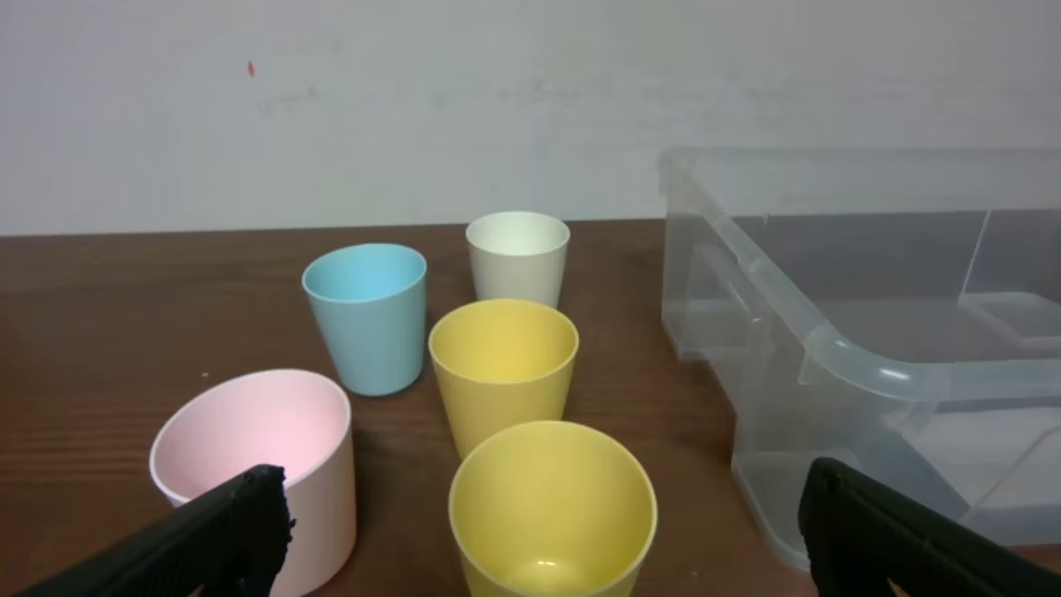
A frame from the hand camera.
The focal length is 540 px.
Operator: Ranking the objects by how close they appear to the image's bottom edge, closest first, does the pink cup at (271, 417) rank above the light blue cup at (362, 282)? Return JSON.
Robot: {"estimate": "yes"}
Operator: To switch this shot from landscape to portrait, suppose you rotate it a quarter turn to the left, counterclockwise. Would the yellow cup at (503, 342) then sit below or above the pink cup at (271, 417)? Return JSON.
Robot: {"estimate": "above"}
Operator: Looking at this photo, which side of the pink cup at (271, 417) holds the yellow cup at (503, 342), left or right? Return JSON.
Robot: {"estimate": "right"}
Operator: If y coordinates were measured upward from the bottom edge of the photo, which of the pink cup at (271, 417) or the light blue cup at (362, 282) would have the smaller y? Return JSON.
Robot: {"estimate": "the pink cup"}
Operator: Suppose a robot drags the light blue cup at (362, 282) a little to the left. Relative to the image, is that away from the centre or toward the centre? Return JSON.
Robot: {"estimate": "away from the centre"}
